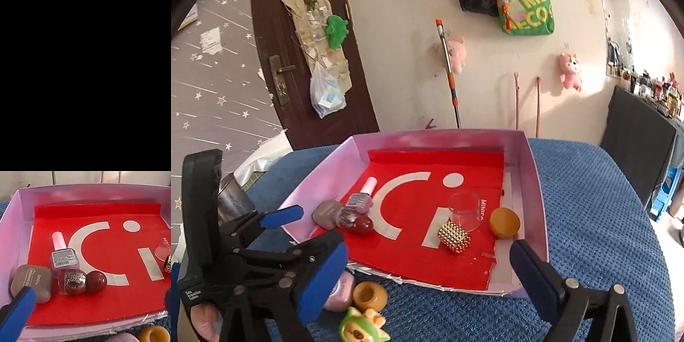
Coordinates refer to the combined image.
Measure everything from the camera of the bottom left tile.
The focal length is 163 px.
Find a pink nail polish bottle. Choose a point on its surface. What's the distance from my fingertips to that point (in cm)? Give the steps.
Where the fingertips would meet: at (98, 285), depth ≈ 13.1 cm
Pink nail polish bottle: at (63, 253), depth ≈ 21.1 cm
Forward = object depth − fingertip depth = 21.1 − 13.1 = 8.0 cm
Right of the fingertips ≈ -4.6 cm
Down from the fingertips ≈ -2.1 cm
Total distance = √(forward² + right² + down²) = √(8.0² + (-4.6)² + (-2.1)²) = 9.5 cm
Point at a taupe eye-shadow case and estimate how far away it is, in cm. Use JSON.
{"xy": [31, 283], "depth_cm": 17.1}
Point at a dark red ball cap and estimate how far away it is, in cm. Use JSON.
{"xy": [96, 282], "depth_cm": 18.3}
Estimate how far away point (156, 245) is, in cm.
27.0
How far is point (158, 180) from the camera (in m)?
1.463
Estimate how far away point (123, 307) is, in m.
0.183
